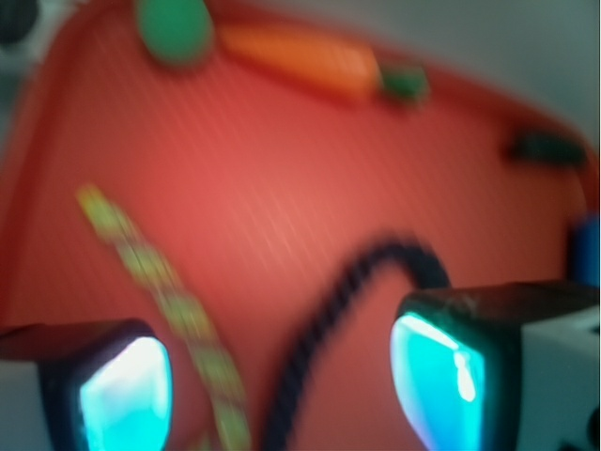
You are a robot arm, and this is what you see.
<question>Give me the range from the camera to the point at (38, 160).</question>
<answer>~165 millimeters</answer>
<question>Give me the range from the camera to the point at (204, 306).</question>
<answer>~173 millimeters</answer>
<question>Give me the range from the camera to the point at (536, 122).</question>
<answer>~212 millimeters</answer>
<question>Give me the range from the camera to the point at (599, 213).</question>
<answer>~222 millimeters</answer>
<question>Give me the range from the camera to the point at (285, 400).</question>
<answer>~172 millimeters</answer>
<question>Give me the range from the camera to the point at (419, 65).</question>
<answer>~194 millimeters</answer>
